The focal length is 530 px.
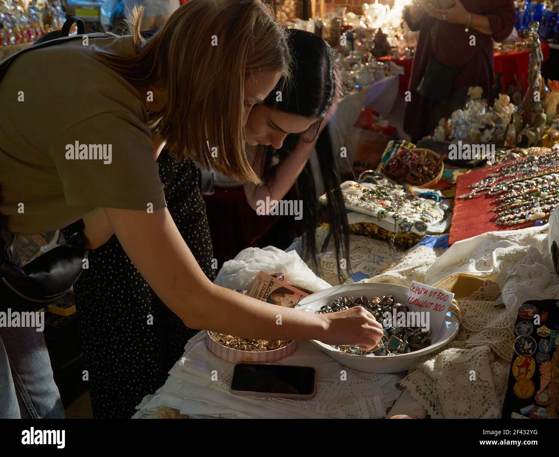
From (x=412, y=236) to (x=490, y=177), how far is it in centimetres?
53

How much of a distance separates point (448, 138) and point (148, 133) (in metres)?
2.26

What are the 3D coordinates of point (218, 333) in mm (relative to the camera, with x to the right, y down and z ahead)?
(-116, 199, 1008)

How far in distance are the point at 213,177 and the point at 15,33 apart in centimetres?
123

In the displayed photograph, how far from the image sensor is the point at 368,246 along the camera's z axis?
1.94 m

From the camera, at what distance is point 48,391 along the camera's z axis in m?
1.26

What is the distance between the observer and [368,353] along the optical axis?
106cm

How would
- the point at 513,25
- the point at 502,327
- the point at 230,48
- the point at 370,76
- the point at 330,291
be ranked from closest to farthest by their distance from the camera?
1. the point at 230,48
2. the point at 502,327
3. the point at 330,291
4. the point at 513,25
5. the point at 370,76

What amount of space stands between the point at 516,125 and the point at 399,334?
6.22 feet

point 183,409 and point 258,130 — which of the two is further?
point 258,130

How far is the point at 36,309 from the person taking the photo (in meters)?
1.01

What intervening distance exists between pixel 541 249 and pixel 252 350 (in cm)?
73

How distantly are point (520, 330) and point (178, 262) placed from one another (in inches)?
23.3

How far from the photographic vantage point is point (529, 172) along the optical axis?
6.70 ft

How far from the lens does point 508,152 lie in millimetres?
2420

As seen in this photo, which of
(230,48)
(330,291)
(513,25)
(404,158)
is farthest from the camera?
(513,25)

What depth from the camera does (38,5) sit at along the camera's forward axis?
3.00 meters

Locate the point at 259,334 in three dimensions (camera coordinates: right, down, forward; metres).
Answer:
(-0.04, 0.19, 0.96)

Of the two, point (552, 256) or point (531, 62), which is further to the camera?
point (531, 62)

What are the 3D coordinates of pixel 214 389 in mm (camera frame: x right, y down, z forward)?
(-125, 310, 1020)

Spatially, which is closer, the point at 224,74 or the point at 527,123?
the point at 224,74

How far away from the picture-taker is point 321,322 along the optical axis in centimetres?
101

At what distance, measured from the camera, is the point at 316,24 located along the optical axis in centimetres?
493
